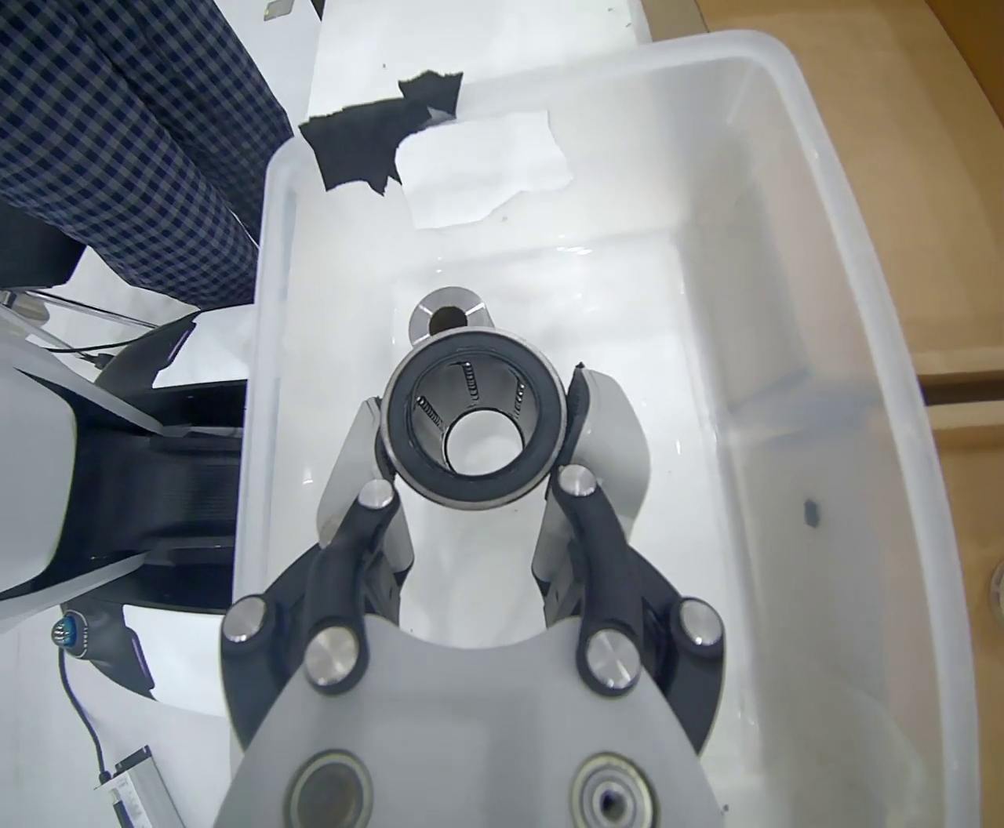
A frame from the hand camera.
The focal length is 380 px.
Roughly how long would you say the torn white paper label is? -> approx. 70 millimetres
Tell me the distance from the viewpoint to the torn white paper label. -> approx. 160 millimetres
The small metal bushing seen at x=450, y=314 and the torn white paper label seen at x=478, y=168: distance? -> approx. 65 millimetres
